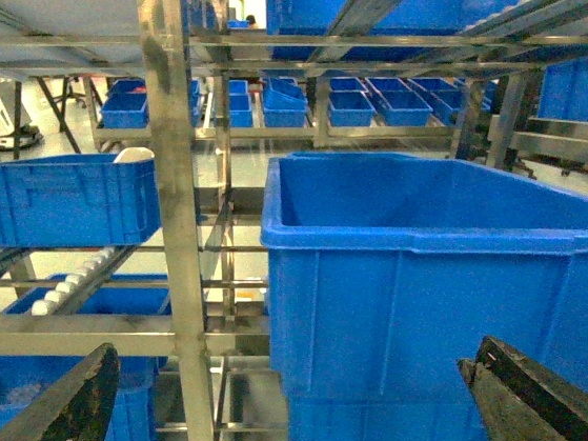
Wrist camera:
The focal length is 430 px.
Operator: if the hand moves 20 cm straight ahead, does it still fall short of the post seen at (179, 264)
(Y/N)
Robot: Y
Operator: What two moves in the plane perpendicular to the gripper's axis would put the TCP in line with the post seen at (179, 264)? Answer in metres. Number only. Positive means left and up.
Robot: [+0.100, -0.174]
